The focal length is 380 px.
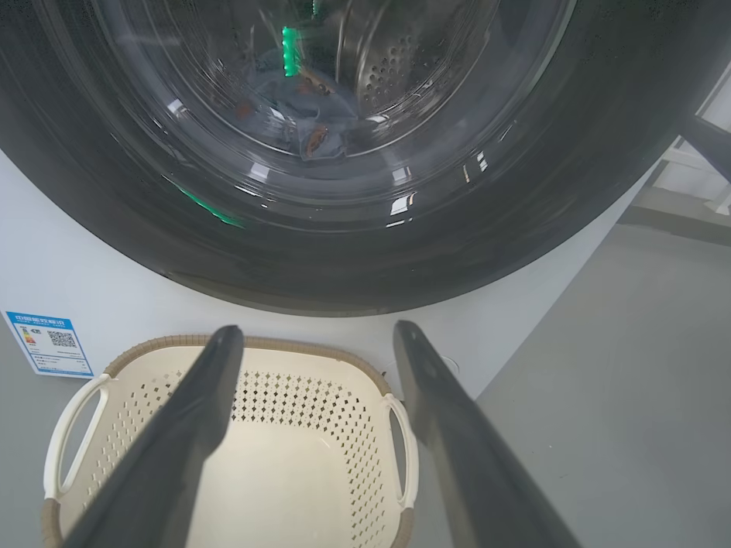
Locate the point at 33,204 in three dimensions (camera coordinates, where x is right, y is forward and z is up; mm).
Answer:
(-264, 267, 55)

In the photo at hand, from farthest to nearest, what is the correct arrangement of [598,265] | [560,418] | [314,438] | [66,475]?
[598,265] → [560,418] → [314,438] → [66,475]

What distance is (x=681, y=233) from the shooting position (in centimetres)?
138.2

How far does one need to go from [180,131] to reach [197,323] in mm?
196

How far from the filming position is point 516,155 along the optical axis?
0.272 m

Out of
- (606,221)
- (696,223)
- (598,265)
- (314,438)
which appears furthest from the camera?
(696,223)

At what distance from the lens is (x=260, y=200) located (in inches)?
11.43

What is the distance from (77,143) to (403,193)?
0.236 metres

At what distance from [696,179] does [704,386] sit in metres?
0.982

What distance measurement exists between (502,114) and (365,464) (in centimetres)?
35.6

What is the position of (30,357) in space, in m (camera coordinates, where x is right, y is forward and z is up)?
(-0.383, 0.386, -0.097)

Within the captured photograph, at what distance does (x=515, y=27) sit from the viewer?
258 millimetres

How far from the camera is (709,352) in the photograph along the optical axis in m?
0.846

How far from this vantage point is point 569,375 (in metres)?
0.674

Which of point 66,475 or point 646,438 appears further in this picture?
point 646,438

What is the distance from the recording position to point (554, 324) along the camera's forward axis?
0.782 m

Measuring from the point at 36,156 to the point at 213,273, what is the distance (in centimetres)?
14.2

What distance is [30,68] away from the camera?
0.192 metres

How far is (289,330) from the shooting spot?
397 mm

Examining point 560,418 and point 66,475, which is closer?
point 66,475

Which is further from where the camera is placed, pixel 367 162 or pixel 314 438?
pixel 314 438

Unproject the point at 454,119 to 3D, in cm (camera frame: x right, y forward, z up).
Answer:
(7.0, 30.1, 12.2)

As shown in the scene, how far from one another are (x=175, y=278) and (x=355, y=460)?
0.285 metres
